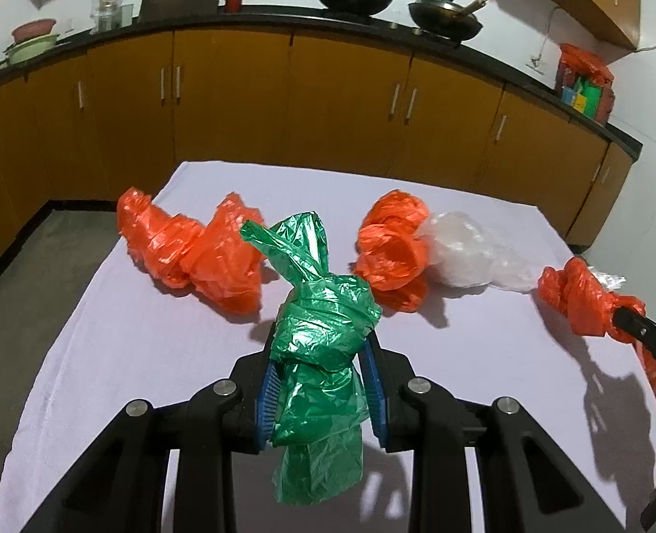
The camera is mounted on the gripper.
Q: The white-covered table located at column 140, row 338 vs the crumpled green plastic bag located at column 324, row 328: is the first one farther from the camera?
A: Yes.
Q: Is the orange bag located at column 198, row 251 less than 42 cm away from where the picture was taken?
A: Yes.
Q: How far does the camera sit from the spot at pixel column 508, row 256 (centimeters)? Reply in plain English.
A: From the viewpoint of this photo, the spot at pixel column 508, row 256 is 26.4 cm away.
